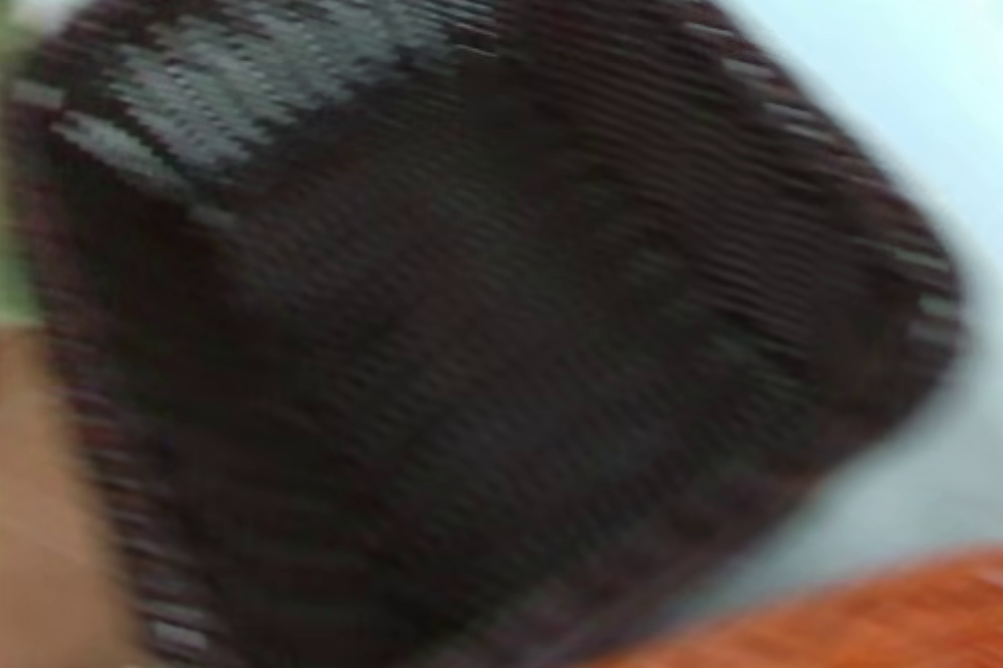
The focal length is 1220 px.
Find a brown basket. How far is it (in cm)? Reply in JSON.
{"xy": [461, 289], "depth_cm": 41.8}
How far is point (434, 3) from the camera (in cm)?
45.9
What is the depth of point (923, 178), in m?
0.410
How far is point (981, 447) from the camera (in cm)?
35.7
